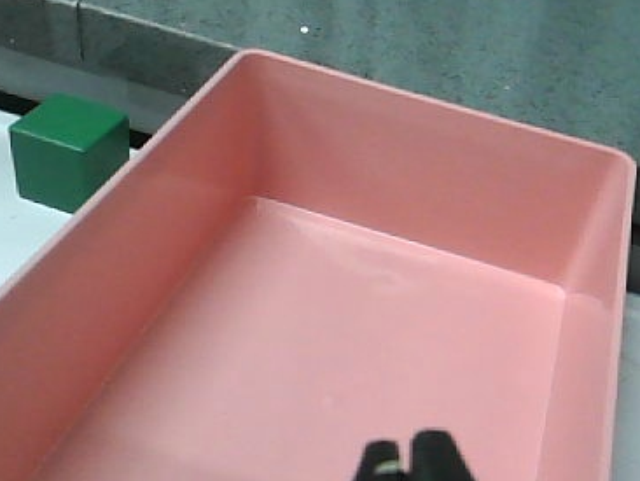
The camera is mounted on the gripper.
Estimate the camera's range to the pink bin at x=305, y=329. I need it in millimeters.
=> 478
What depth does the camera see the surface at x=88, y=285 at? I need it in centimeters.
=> 39.5
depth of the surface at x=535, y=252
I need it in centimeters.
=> 52.9
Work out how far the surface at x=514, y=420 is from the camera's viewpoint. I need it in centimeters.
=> 44.3
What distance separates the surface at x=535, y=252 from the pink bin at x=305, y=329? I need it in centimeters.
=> 15.8
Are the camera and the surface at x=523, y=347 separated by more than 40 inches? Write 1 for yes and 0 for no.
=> 0
